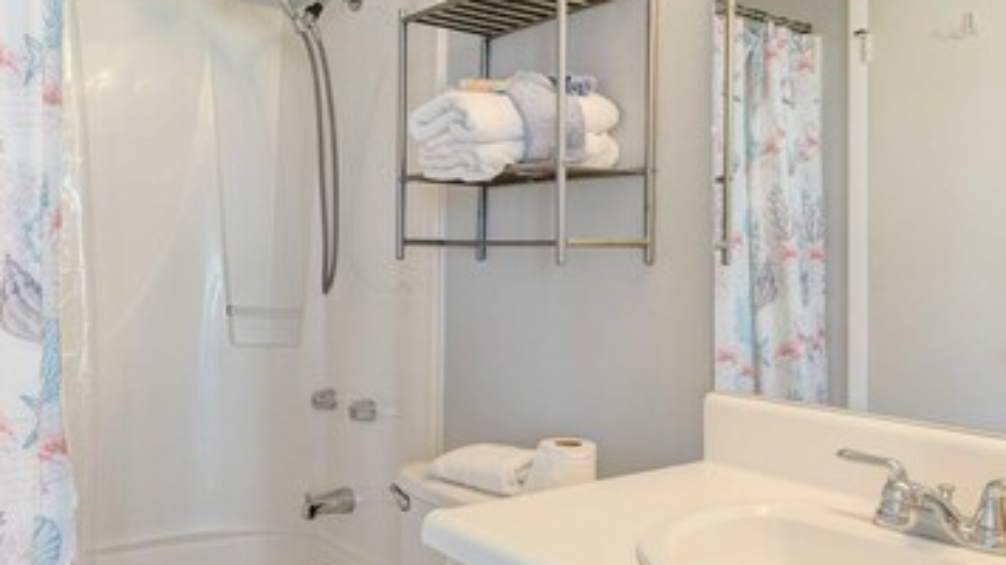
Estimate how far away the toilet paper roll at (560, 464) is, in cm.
135.7
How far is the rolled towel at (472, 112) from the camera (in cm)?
137.6
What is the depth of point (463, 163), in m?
1.401
